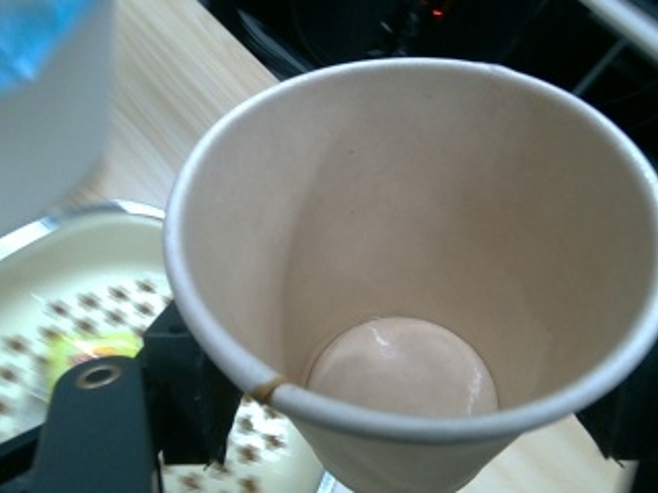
Please determine how far apart the paper cup @ (424, 255) and the spot at pixel (609, 23) are.
(a) 755 mm (b) 1456 mm
=> b
Guess how far the paper cup @ (424, 255) is from the lens.
(a) 134 mm (b) 79 mm
=> a
So how far away from us is the spot at pixel (221, 87) in this picture?
(a) 936 mm (b) 474 mm
=> b
The spot at pixel (556, 305) is less than 38 mm from camera, true?
(a) No (b) Yes
=> a
Tell me the distance from the camera to the spot at pixel (498, 25).
(a) 876 mm (b) 1488 mm
=> b
What's the straight distance from the spot at pixel (44, 167) over to the spot at pixel (580, 251)?
(a) 303 mm (b) 137 mm (c) 92 mm (d) 203 mm
=> a
How far back from the lens is the spot at pixel (609, 23)?
(a) 1203 mm (b) 778 mm (c) 1861 mm
=> a
